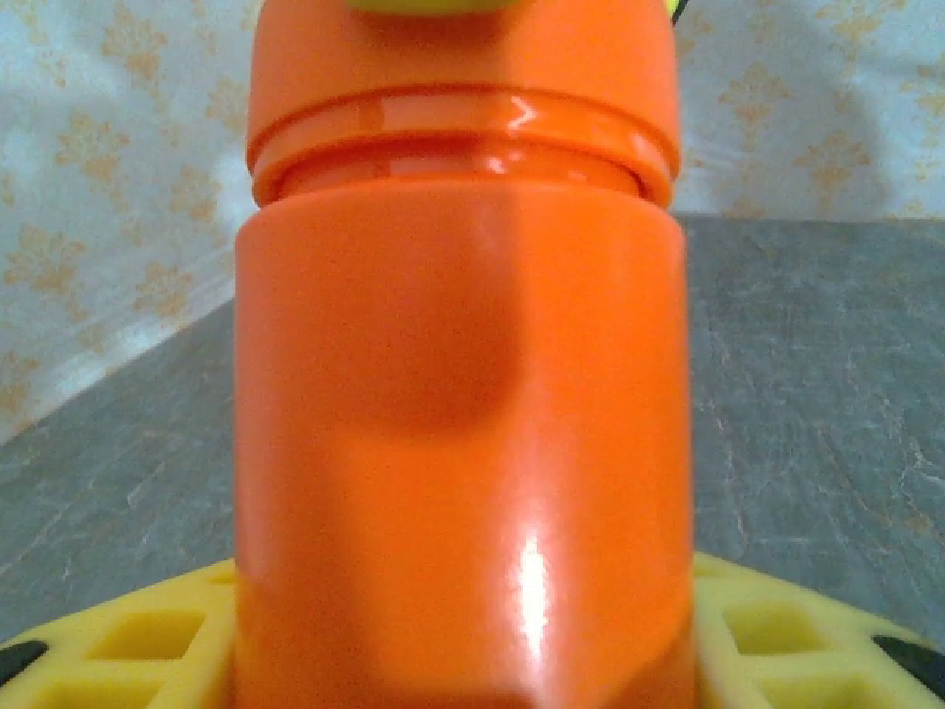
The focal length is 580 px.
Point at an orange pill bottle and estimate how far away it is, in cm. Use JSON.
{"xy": [459, 442], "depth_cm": 4.9}
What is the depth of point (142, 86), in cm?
47.3
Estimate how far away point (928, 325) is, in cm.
35.9
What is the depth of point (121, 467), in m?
0.36
